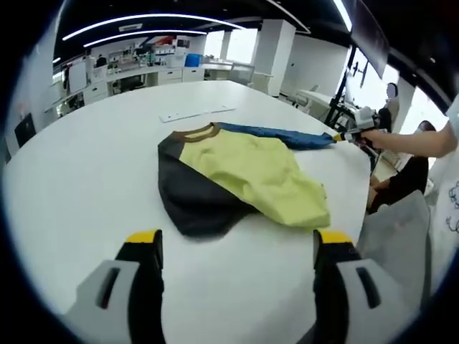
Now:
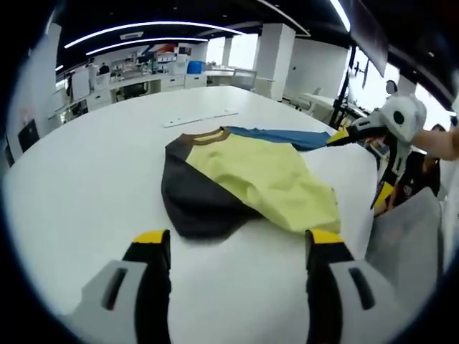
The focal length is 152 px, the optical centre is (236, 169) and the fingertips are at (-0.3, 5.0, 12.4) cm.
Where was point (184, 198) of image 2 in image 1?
[180, 196]
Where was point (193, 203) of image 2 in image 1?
[189, 200]
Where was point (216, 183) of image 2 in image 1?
[212, 181]
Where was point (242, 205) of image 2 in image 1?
[238, 202]
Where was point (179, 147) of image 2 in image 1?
[171, 144]
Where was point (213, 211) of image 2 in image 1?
[210, 209]
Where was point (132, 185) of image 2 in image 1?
[128, 183]
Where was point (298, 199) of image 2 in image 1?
[290, 194]
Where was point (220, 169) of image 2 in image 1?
[214, 166]
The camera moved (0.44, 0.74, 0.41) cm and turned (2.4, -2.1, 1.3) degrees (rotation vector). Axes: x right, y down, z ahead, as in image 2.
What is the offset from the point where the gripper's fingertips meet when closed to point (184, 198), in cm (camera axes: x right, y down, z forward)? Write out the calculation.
In image 1: (180, 196)
Lens distortion: small
Corrected for the turn = (180, 196) rotated by (-2.4, 2.1, -1.3) degrees = (186, 203)
Disparity in y = 203 - 198 = 5 px, too small to triangulate
Depth ≈ 20.3 cm
Right of the camera ≈ -7.3 cm
Down from the camera ≈ 4.2 cm
From the fingertips = (right, down, depth) - fingertips = (-7.3, 4.2, 20.3) - (-0.3, 5.0, 12.4) = (-7.0, -0.8, 7.9) cm
Between the fingers? no
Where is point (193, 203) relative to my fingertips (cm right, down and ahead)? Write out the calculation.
In image 1: (189, 200)
Lens distortion: small
Corrected for the turn = (189, 200) rotated by (-2.4, 2.1, -1.3) degrees = (195, 207)
Disparity in y = 207 - 203 = 4 px, too small to triangulate
Depth ≈ 19.9 cm
Right of the camera ≈ -5.9 cm
Down from the camera ≈ 4.7 cm
From the fingertips = (right, down, depth) - fingertips = (-5.9, 4.7, 19.9) - (-0.3, 5.0, 12.4) = (-5.6, -0.3, 7.5) cm
Between the fingers? no
